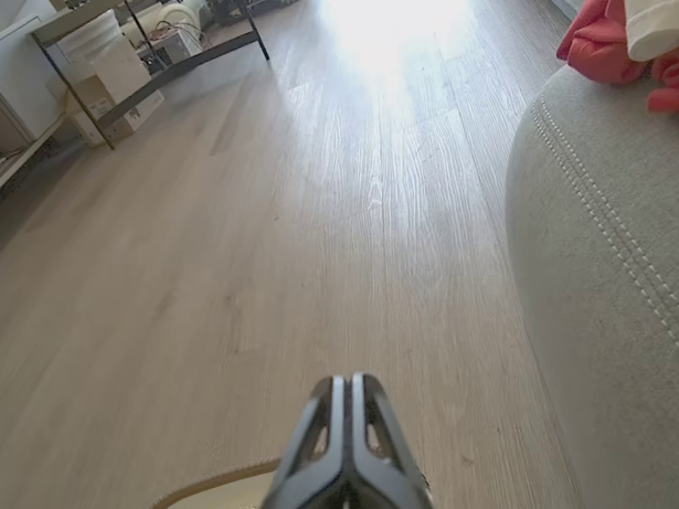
the point at (447, 293) distance from viewpoint = 31 inches
3D dist the point at (640, 195) to the point at (447, 293) = 21 inches
viewer distance to the point at (51, 504) = 31 inches
closer: the point at (437, 128) or the point at (640, 195) = The point at (640, 195)
